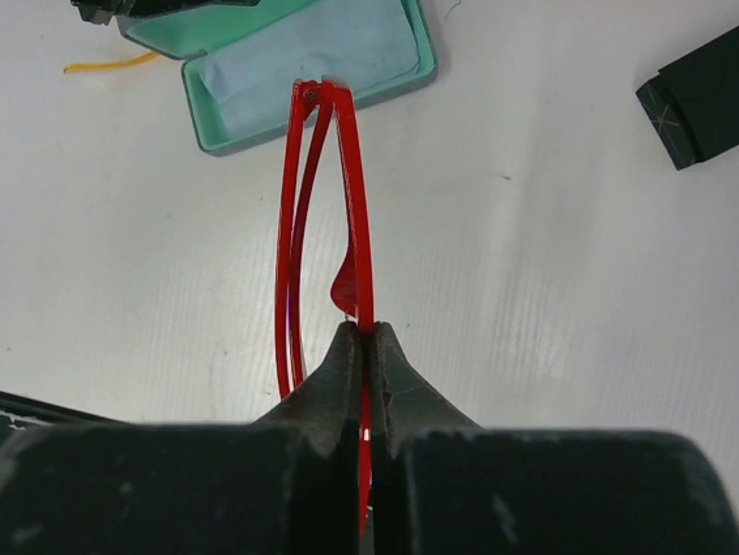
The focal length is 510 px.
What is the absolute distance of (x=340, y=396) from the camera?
91mm

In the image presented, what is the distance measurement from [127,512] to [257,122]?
0.336 m

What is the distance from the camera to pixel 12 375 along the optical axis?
0.384 metres

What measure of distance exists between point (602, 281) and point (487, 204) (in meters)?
0.081

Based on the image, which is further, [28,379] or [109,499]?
[28,379]

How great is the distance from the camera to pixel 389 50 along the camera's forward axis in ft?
1.052

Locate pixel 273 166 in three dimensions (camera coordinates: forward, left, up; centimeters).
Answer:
(33.9, 6.4, 7.4)

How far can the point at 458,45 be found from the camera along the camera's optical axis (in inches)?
12.31

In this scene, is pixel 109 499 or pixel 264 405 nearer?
pixel 109 499

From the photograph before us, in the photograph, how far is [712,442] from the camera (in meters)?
0.287

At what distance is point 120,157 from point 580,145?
12.15 inches

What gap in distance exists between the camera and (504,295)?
30.9cm

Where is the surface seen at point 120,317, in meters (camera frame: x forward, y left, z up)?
(0.364, 0.177, -0.029)

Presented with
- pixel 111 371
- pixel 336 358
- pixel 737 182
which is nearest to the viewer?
pixel 336 358

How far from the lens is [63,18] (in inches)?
14.57

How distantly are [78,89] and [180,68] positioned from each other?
0.084 metres

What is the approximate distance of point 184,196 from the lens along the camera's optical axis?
35.2 cm
